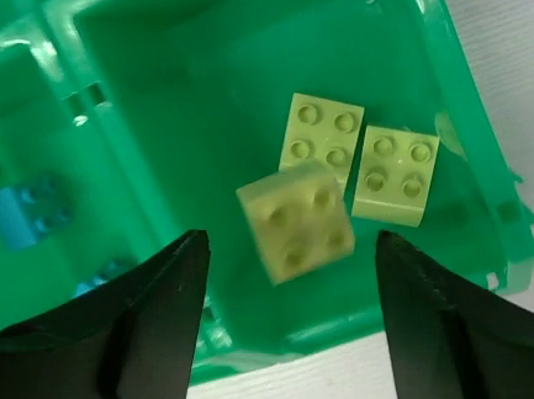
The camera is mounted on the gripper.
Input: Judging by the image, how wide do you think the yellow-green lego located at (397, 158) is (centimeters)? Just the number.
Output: 3.1
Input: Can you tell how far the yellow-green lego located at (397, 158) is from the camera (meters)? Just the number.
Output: 0.211
